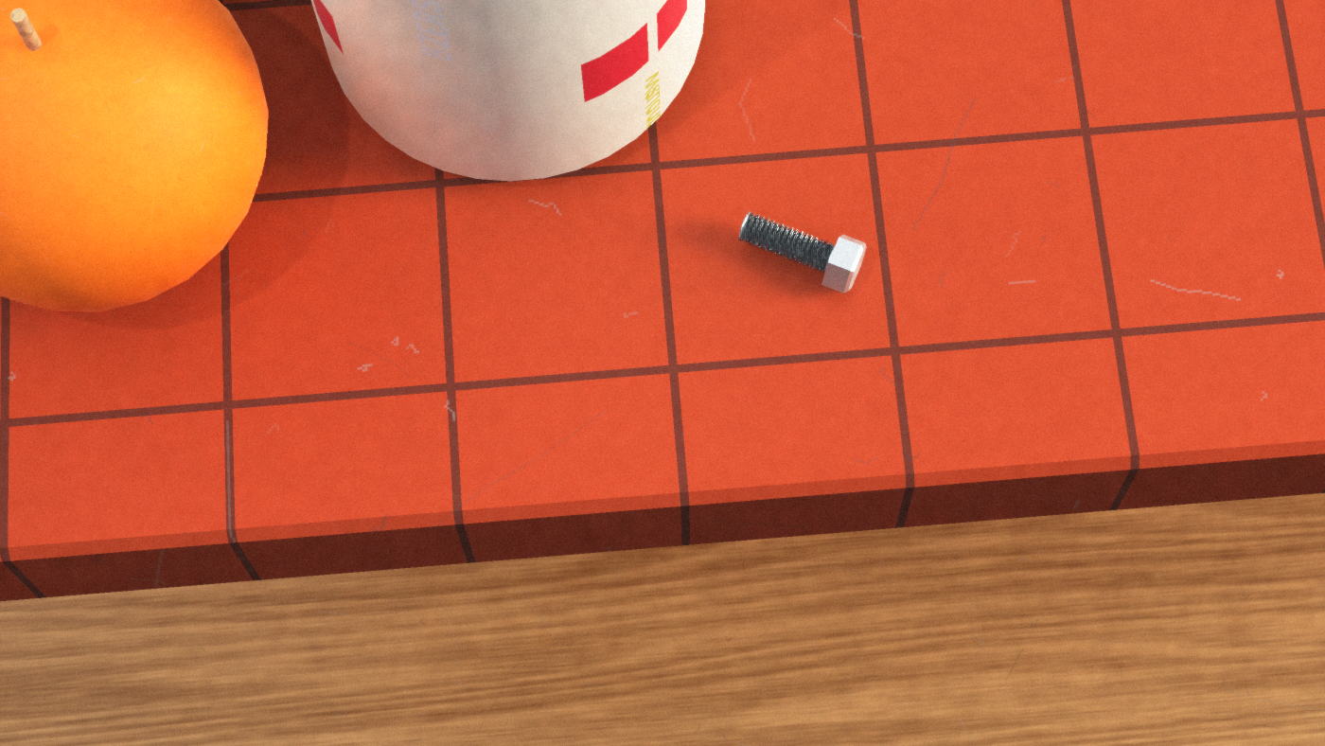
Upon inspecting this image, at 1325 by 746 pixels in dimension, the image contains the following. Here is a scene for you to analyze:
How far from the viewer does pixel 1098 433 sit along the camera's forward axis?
44.8 centimetres

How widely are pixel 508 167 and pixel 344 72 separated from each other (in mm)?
34

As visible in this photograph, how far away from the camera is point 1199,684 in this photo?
1.06m

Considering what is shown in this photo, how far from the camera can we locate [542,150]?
0.45 meters

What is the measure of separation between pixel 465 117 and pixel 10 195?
79 mm

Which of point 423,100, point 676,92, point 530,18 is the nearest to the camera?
point 530,18

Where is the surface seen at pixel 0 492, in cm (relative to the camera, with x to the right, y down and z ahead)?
(-11.9, 2.2, 44.7)

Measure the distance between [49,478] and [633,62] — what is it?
5.09 inches

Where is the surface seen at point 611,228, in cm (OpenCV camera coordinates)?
(-0.9, -2.7, 46.3)

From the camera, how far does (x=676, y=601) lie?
1.08 meters

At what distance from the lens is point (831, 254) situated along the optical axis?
0.45 m

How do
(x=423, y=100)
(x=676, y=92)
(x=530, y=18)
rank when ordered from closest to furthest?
1. (x=530, y=18)
2. (x=423, y=100)
3. (x=676, y=92)

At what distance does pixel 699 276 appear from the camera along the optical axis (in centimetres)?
45.9

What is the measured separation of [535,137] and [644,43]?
28mm

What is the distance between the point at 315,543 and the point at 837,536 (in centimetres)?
65.1

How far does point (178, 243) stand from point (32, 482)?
0.06m

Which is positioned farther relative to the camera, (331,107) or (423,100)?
(331,107)

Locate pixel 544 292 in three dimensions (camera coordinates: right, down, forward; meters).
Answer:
(-0.022, -0.015, 0.459)

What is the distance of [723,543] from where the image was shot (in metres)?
1.08

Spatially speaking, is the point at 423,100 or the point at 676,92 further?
the point at 676,92

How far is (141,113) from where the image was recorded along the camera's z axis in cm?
41.1

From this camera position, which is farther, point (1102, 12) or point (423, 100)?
point (1102, 12)

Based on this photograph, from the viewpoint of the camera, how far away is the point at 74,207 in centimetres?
41.1
